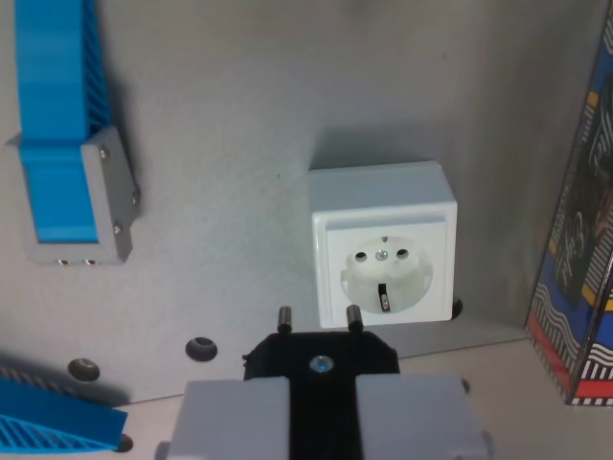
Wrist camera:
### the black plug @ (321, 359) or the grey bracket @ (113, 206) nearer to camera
The black plug is nearer the lens.

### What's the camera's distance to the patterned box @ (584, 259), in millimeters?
I'd estimate 260 millimeters.

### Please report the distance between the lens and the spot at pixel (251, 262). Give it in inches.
12.1 inches or so.

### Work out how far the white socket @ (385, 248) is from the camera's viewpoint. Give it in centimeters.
The white socket @ (385, 248) sits about 26.3 centimeters away.

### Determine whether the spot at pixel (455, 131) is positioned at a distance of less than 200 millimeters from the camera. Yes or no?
no

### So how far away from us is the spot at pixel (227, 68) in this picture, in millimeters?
Depth: 259 millimeters.

